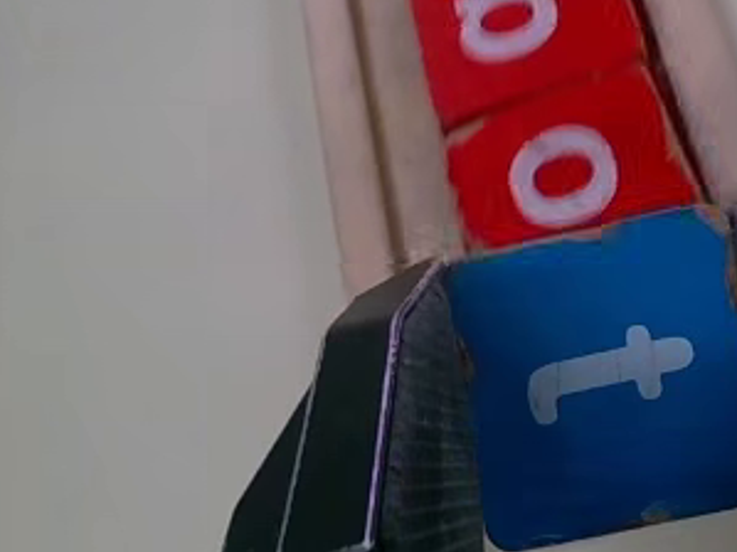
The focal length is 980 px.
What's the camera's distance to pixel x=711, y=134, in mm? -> approximately 122mm
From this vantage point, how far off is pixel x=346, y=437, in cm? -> approximately 7.2cm
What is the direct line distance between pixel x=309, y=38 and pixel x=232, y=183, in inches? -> approximately 1.0in
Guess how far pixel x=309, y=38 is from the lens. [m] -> approximately 0.147m
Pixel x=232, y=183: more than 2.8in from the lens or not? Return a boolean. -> true
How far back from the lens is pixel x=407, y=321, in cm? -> approximately 8.5cm
